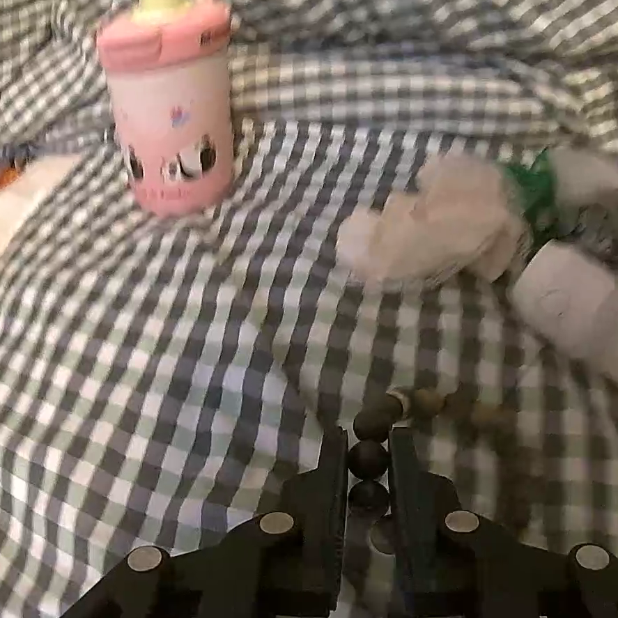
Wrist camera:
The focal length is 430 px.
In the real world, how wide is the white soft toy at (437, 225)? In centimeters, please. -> Close to 5.8 cm.
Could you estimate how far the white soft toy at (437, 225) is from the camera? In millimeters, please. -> Somewhere near 191 mm.
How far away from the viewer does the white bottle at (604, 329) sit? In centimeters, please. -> Roughly 16.0 cm.
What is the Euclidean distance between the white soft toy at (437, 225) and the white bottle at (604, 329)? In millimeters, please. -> 88 mm or so.
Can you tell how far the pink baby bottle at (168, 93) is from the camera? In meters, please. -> Around 0.197 m.
